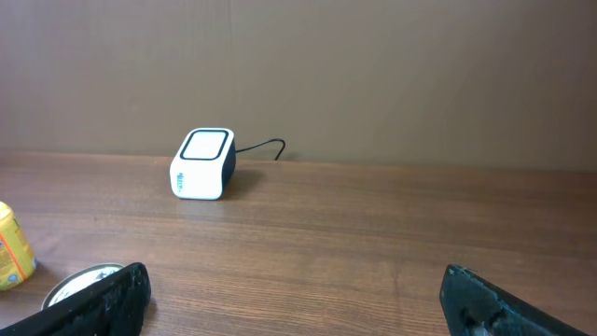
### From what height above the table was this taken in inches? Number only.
10.3

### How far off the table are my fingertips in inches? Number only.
7.5

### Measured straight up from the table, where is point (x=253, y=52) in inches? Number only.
8.6

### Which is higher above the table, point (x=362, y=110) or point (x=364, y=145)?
point (x=362, y=110)

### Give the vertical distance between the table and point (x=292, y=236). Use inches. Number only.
0.0

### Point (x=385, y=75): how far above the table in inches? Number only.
6.9

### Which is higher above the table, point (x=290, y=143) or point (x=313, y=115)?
point (x=313, y=115)

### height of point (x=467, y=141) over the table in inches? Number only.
2.0

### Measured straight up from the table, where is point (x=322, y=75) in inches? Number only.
6.9

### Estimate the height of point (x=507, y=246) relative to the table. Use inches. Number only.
0.0

